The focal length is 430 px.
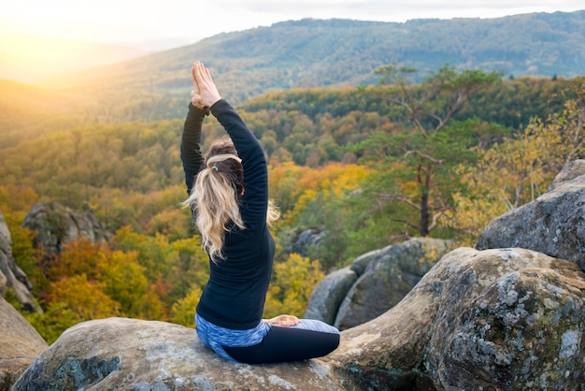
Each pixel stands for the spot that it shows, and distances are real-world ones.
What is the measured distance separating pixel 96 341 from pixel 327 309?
16.1 meters

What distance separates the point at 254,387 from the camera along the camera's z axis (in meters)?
4.65

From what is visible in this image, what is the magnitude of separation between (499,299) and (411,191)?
73.8ft

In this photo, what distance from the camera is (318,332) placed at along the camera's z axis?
5281mm

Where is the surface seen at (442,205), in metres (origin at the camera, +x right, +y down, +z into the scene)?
(8.51, 0.56, 24.52)

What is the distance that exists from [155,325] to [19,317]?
12.4ft

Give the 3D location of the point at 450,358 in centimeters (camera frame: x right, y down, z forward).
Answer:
(170, 175, 464)

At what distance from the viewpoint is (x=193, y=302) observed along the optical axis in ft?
114

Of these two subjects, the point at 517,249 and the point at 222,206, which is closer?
the point at 222,206

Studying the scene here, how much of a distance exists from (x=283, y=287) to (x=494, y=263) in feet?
134

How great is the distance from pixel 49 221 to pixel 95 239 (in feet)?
29.0

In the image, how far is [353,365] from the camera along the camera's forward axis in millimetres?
5711

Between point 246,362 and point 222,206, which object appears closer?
point 222,206

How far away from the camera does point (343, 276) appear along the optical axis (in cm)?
2080

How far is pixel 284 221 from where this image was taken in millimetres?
77000

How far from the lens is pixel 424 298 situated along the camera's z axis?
627 centimetres

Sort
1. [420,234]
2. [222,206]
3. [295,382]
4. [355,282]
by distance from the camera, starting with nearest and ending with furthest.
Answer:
[222,206]
[295,382]
[355,282]
[420,234]

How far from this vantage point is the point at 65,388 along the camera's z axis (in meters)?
5.16

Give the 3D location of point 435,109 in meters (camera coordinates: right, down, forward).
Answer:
(9.12, -5.44, 27.47)

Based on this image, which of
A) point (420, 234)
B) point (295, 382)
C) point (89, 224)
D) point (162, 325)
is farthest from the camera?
point (89, 224)

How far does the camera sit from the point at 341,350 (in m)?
5.98

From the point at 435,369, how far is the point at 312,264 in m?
39.1

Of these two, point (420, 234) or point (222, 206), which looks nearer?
point (222, 206)
